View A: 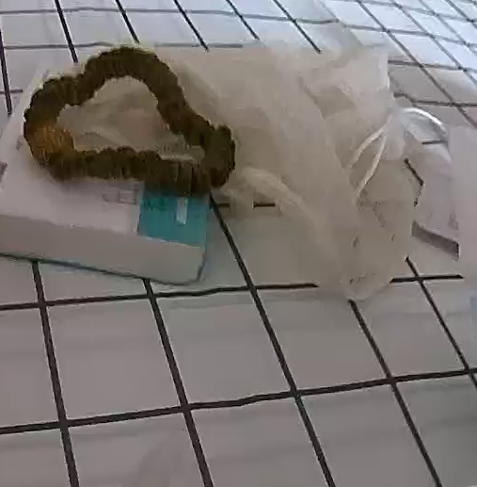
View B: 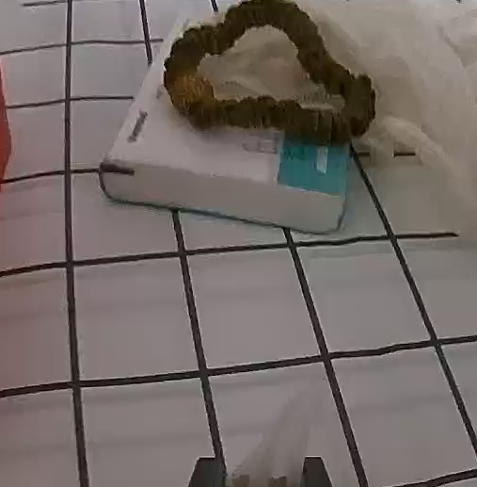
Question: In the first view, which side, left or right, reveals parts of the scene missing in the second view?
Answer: Right

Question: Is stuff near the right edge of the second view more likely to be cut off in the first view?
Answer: No

